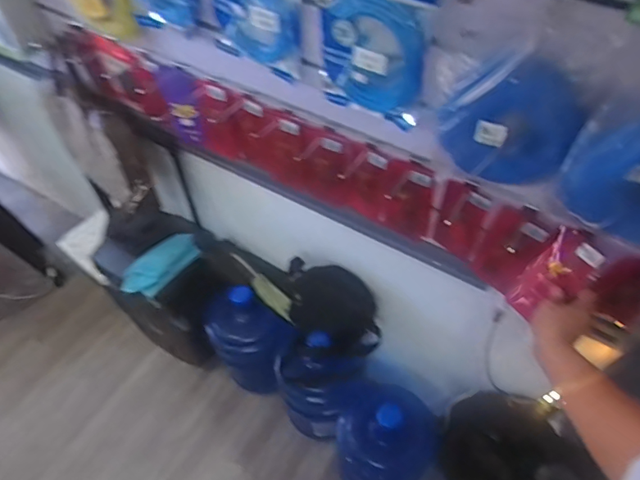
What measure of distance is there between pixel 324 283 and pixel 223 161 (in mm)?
366

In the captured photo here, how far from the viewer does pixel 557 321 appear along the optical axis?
665 mm

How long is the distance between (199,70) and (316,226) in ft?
1.339

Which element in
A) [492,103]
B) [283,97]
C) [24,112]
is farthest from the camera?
[24,112]

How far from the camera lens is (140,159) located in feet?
3.978

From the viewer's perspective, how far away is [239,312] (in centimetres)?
137.9

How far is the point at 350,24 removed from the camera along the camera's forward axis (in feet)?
2.299

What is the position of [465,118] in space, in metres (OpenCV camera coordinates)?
(0.194, -0.162, 0.641)

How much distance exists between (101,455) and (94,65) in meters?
1.134

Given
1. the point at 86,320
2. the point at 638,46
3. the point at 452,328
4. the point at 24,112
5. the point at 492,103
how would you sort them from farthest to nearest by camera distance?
the point at 86,320
the point at 24,112
the point at 452,328
the point at 492,103
the point at 638,46

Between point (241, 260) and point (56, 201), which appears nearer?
point (241, 260)

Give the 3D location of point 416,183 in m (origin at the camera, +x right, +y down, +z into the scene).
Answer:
(0.167, -0.097, 0.830)

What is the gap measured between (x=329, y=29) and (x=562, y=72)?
0.339 metres

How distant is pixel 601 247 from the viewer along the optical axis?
0.698m

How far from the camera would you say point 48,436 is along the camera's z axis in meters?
1.625

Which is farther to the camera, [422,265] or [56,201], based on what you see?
[56,201]

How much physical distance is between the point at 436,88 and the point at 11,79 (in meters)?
1.428

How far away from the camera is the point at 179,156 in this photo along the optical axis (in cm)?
126.3

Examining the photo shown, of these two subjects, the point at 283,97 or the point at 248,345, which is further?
the point at 248,345

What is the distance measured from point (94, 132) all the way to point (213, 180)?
0.278 metres

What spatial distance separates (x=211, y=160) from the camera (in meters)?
1.187

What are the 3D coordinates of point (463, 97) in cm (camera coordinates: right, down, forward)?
(19.2, -18.9, 64.4)

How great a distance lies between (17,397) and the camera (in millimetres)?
1649
